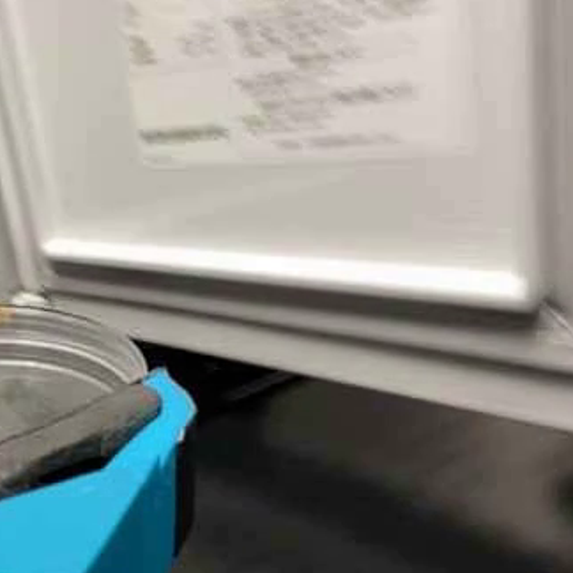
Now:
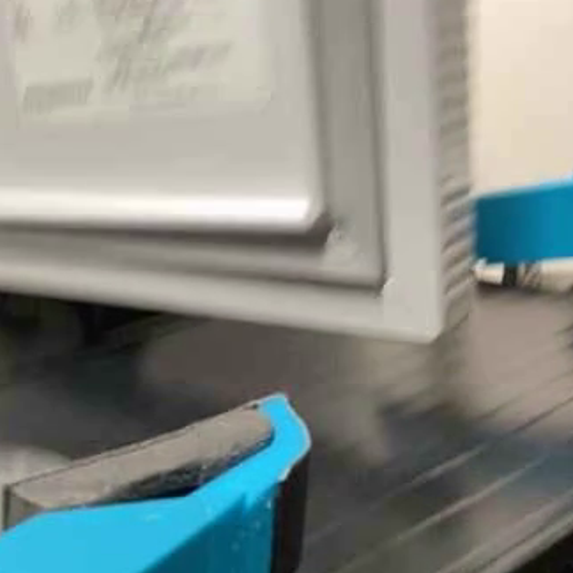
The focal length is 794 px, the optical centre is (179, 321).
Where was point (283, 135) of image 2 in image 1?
[487, 194]
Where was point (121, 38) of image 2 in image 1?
[268, 70]
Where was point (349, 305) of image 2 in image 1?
[570, 401]
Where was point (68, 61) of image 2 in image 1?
[199, 94]
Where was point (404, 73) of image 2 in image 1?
out of view
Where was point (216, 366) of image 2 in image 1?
[358, 427]
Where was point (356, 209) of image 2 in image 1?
out of view
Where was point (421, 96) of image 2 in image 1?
out of view
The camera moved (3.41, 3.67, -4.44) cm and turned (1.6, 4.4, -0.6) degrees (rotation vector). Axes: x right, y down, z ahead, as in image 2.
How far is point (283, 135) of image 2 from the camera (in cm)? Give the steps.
Same point in image 1: (487, 194)
Lens distortion: small
Corrected for the turn = (487, 194) rotated by (-1.6, -4.4, 0.6) degrees = (419, 222)
Shift in x = 419 - 283 = 136 px
Pixels from centre = 419 - 179 = 240 px
Depth = (focal length · move right - pixels from centre · move ahead) / shift = (794 · 3.41 - 240 · (-4.44)) / 136 = (2707.54 - (-1065.6)) / 136 = 3773.14 / 136 = 27.7 cm
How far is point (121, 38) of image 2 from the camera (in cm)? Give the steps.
Same point in image 1: (268, 70)
Lens distortion: small
Corrected for the turn = (268, 70) rotated by (-1.6, -4.4, 0.6) degrees = (209, 96)
Shift in x = 209 - 121 = 88 px
Pixels from centre = 209 - 179 = 30 px
Depth = (focal length · move right - pixels from centre · move ahead) / shift = (794 · 3.41 - 30 · (-4.44)) / 88 = (2707.54 - (-133.2)) / 88 = 2840.74 / 88 = 32.3 cm
